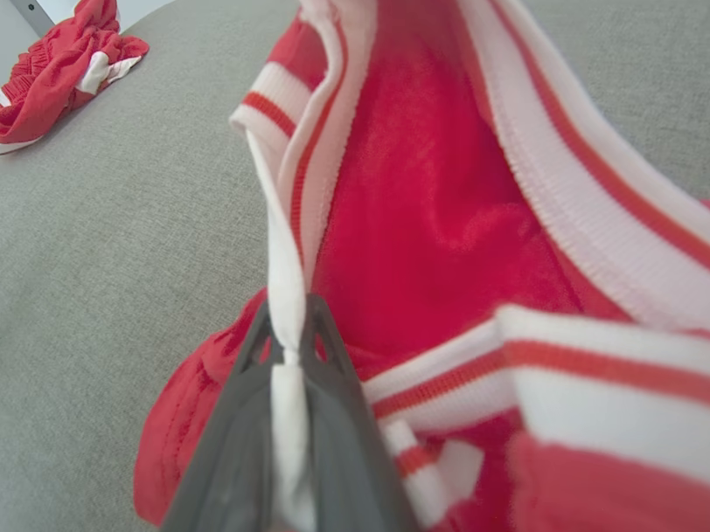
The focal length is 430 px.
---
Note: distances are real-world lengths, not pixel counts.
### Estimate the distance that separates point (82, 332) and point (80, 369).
2.1 centimeters

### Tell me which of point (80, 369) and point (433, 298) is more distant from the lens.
point (80, 369)

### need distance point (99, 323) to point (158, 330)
4.2 centimeters

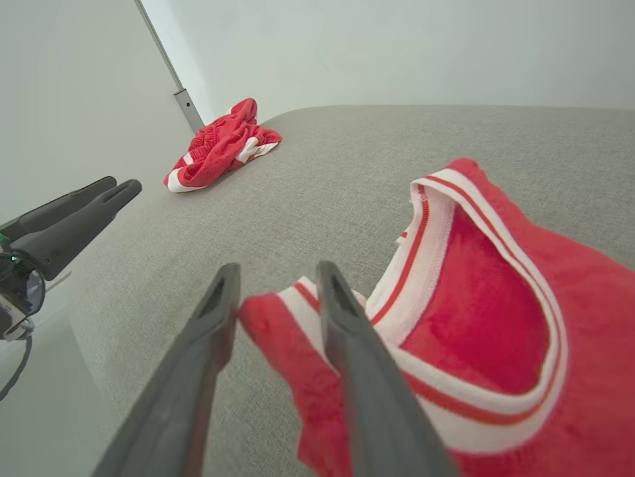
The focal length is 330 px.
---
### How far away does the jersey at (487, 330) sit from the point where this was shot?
15.4 centimeters

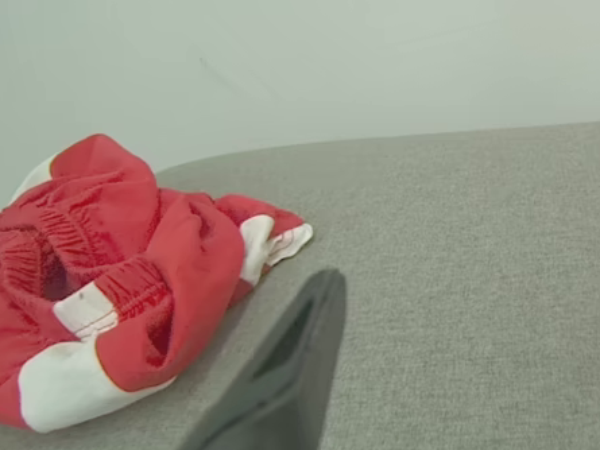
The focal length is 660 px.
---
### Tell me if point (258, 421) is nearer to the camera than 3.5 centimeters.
no

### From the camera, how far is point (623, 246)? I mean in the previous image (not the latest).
17.9 centimeters

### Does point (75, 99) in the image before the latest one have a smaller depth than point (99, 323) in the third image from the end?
no

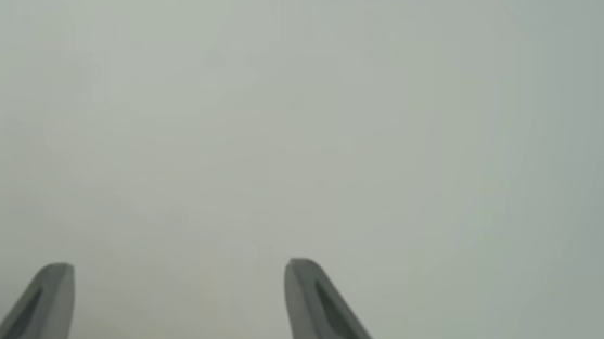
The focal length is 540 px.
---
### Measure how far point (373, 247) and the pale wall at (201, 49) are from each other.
20.4 centimeters

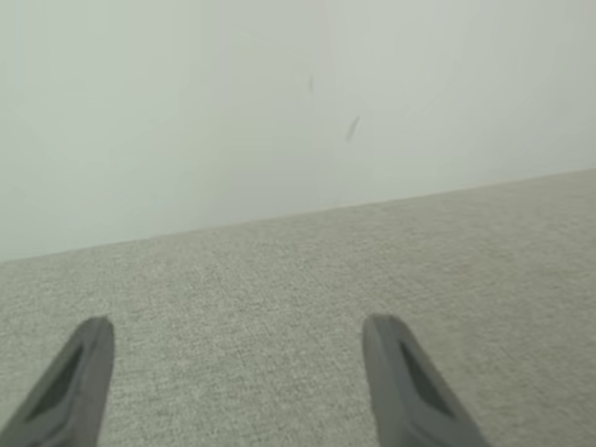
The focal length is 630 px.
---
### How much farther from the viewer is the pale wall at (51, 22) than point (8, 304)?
18.4 centimeters

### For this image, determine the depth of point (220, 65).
44.7 centimeters

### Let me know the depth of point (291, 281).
22.8 centimeters

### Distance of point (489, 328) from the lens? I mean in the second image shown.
15.4 centimeters

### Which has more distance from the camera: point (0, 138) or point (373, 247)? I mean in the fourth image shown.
point (373, 247)

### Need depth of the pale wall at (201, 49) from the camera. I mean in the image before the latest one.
33.9 centimeters

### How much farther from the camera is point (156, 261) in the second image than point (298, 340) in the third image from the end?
24.2 centimeters

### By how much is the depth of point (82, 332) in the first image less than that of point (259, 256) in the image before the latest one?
20.4 centimeters

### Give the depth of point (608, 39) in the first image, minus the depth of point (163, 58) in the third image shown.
-48.8 centimeters

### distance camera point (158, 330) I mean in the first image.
18.6 centimeters

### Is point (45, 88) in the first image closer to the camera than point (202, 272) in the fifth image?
no

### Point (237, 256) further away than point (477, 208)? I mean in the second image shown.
yes

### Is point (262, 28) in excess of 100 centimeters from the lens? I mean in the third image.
no

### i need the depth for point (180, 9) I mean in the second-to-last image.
32.7 centimeters

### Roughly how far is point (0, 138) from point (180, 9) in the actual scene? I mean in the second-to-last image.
13.9 centimeters

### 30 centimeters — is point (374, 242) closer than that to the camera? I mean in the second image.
yes

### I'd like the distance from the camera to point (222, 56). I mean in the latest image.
44.6 centimeters

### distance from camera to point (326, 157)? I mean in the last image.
49.2 centimeters

